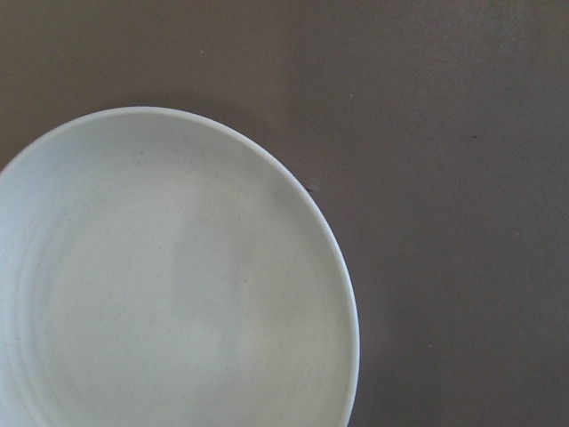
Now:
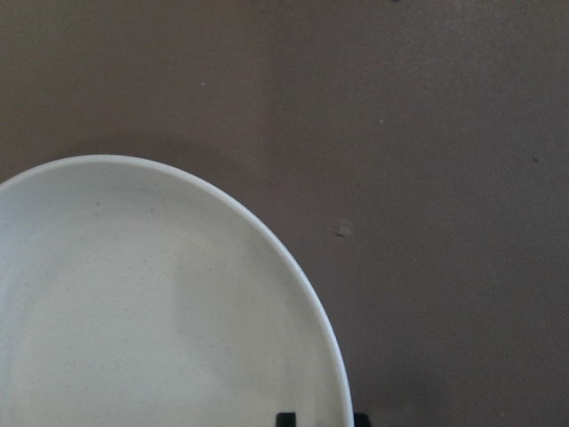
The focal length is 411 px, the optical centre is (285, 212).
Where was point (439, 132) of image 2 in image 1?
[399, 108]
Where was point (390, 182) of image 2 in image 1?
[356, 147]
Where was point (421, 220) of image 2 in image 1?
[378, 180]
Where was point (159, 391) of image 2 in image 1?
[151, 310]
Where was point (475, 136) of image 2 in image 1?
[427, 113]
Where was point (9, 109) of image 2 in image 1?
[33, 62]
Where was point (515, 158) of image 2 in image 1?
[457, 134]
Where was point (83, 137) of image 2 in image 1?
[97, 91]
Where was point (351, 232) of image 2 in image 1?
[321, 187]
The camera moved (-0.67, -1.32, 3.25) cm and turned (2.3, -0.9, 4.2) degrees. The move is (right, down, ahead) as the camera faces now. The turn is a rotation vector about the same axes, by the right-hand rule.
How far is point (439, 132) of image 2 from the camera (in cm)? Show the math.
Match in image 1: (399, 108)
Lens distortion: small
With the camera's turn undone = (399, 108) rotated by (-2.3, 0.9, -4.2) degrees = (398, 117)
Shift in x = 398 − 439 = -41 px
Pixels from centre = 398 − 285 = 113 px
Depth = (focal length × move right − pixels from centre × move ahead) ÷ shift = (411 × (-0.67) − 113 × 3.25) ÷ (-41) = (-275.37 − 367.25) ÷ (-41) = -642.62 ÷ (-41) = 15.7 cm
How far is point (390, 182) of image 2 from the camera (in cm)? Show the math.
Match in image 1: (356, 147)
Lens distortion: small
With the camera's turn undone = (356, 147) rotated by (-2.3, 0.9, -4.2) degrees = (358, 158)
Shift in x = 358 − 390 = -32 px
Pixels from centre = 358 − 285 = 73 px
Depth = (focal length × move right − pixels from centre × move ahead) ÷ shift = (411 × (-0.67) − 73 × 3.25) ÷ (-32) = (-275.37 − 237.25) ÷ (-32) = -512.62 ÷ (-32) = 16.0 cm
